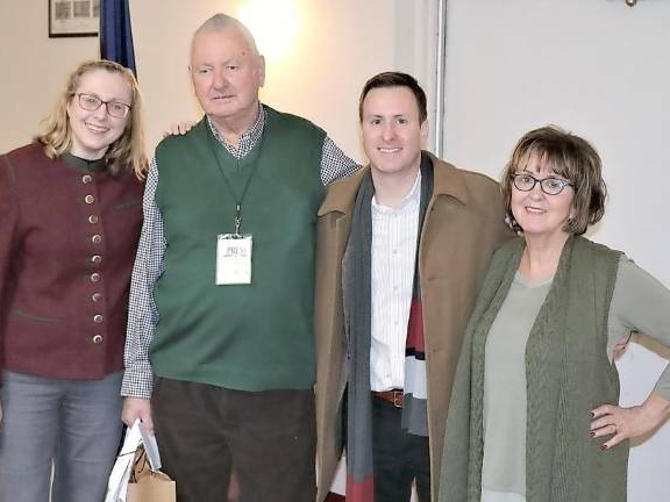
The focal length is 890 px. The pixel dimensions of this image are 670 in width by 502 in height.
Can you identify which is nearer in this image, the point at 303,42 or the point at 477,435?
the point at 477,435

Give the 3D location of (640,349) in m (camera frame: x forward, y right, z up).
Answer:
(2.91, 1.00, -0.32)

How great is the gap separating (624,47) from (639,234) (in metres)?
0.60

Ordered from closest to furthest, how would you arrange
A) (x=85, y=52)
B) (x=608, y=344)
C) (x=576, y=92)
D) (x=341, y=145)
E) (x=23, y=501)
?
(x=608, y=344), (x=23, y=501), (x=576, y=92), (x=341, y=145), (x=85, y=52)

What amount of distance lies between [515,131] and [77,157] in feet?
5.04

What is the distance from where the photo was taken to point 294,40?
3.59m

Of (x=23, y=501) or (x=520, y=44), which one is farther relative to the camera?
(x=520, y=44)

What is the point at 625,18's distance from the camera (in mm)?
2846

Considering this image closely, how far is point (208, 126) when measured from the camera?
2.24m

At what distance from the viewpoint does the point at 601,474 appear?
184 cm

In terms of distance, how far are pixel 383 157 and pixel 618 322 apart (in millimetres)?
630

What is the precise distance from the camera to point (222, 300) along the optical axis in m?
2.11

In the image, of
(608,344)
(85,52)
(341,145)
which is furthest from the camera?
(85,52)

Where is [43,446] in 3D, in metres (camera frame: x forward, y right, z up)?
(2.28, -0.75, -0.50)

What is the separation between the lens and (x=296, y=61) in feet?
11.8

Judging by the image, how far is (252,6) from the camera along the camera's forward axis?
146 inches

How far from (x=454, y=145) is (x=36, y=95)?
2.96 metres

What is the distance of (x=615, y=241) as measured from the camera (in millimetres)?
2944

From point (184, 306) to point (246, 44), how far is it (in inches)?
25.9

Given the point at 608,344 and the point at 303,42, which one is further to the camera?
the point at 303,42

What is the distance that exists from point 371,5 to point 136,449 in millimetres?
1953

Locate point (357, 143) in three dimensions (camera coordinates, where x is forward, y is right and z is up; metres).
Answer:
(3.52, 0.09, 0.43)

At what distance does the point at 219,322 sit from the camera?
2.11 meters
